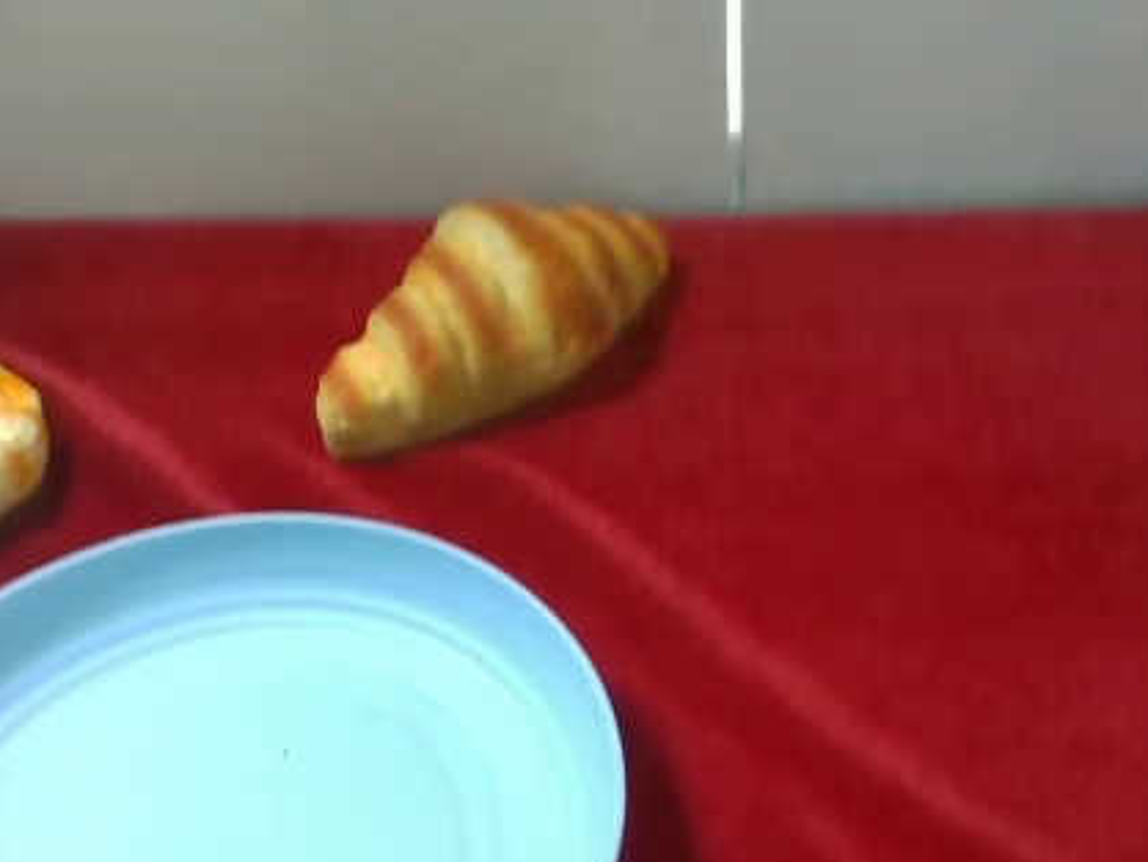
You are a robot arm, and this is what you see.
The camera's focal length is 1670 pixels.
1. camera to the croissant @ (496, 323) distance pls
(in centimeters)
57.5
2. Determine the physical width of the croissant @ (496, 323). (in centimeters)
7.6
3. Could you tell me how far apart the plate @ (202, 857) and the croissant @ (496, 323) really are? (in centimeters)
21.5
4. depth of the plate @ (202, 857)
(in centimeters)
46.8
